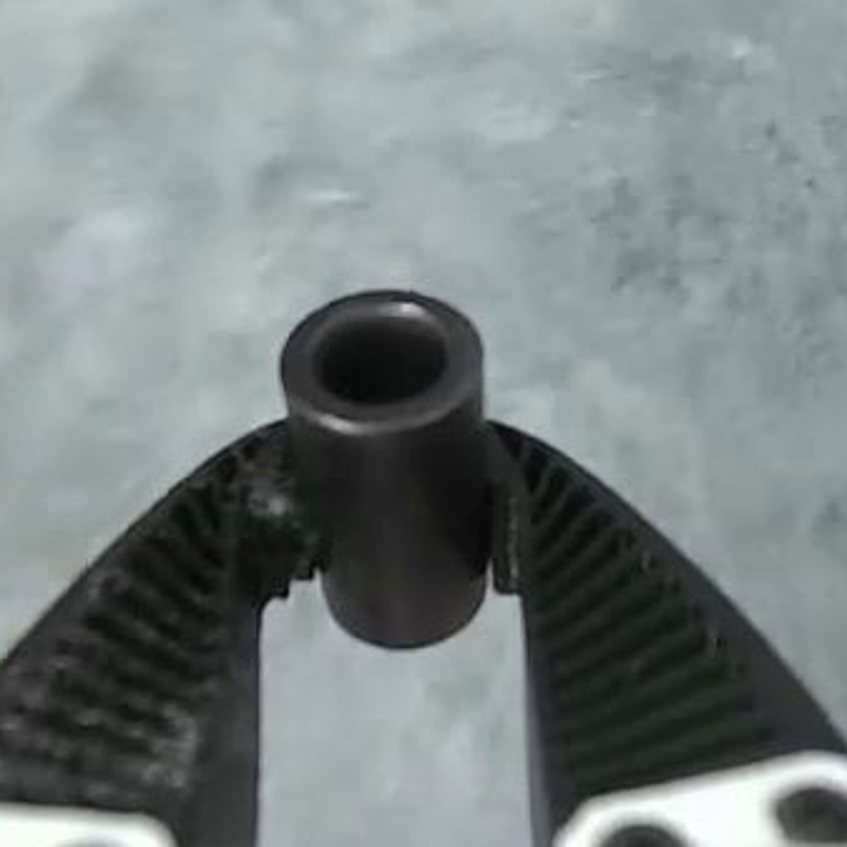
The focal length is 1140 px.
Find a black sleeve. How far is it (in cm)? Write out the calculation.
Position in the image: (388, 453)
Edge pixels: (296, 477), (489, 460)
Size in pixels = √((489 − 296)² + (477 − 460)²) = 194 px
Actual size ≈ 1.9 cm
Depth = focal length × actual size / size in pixels = 1140 × 1.9 / 194 = 11.2 cm
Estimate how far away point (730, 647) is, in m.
0.094
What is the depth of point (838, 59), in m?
0.178
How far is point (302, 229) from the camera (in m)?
0.177
